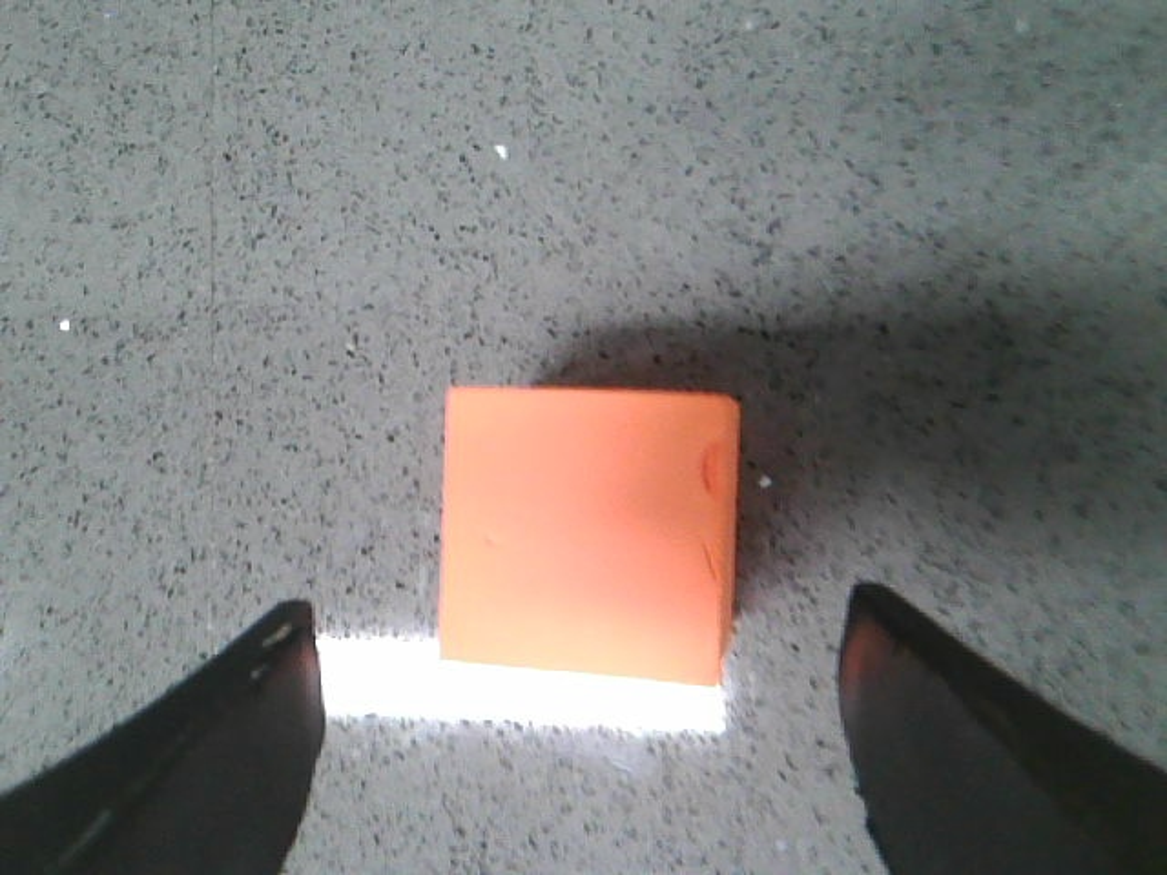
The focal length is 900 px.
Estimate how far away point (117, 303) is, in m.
0.278
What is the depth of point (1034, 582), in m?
0.229
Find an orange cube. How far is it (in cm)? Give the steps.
Pixel: (589, 502)
Opposite edges: (443, 529), (733, 539)
Apparent size = sqrt((733 - 443)**2 + (539 - 529)**2) = 290 px
Actual size ~ 6.2 cm
Depth = focal length * actual size / apparent size = 900 * 6.2 / 290 = 19.2 cm
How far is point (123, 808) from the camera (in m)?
0.071
